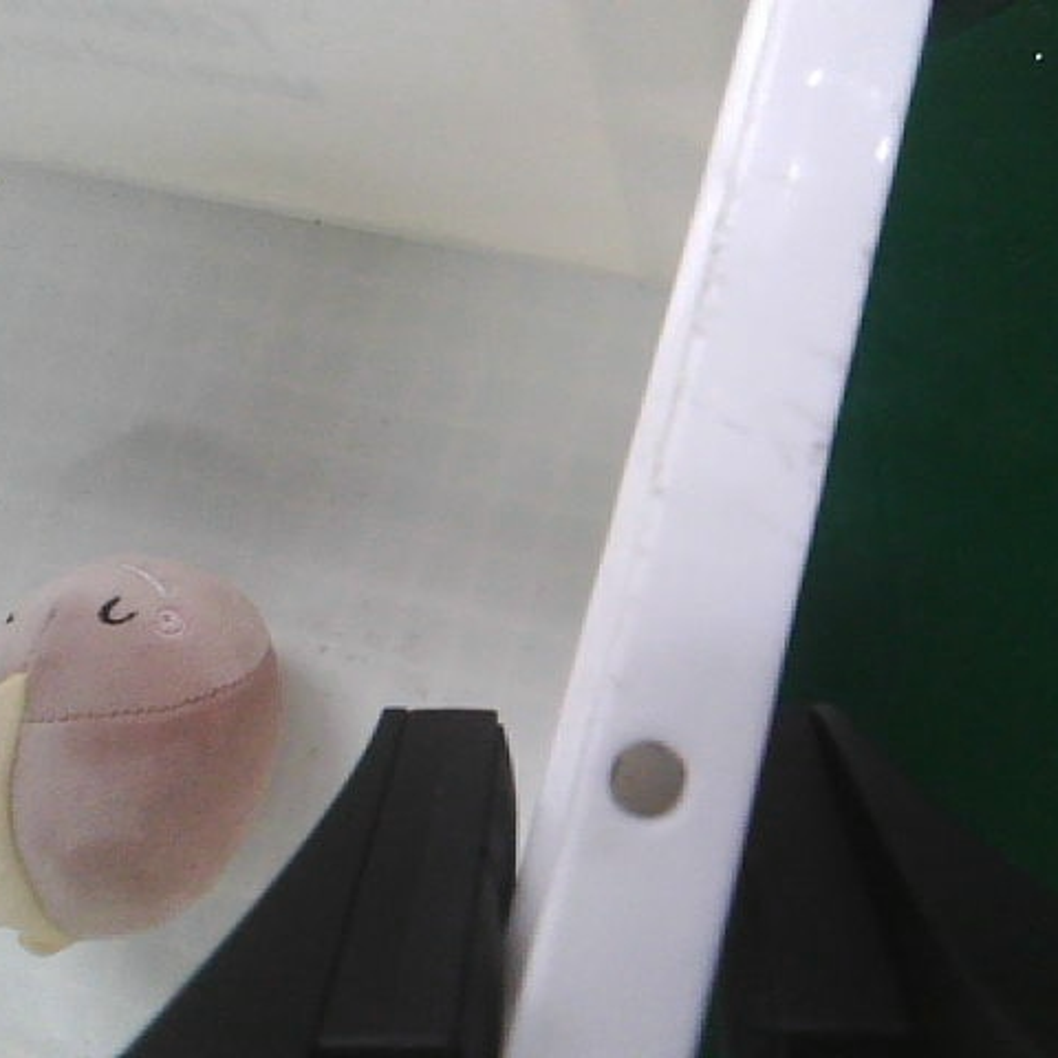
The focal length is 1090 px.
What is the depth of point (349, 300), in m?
0.349
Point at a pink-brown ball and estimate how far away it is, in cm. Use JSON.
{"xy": [109, 752], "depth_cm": 24.4}
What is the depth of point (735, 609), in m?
0.096
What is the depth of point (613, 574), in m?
0.097
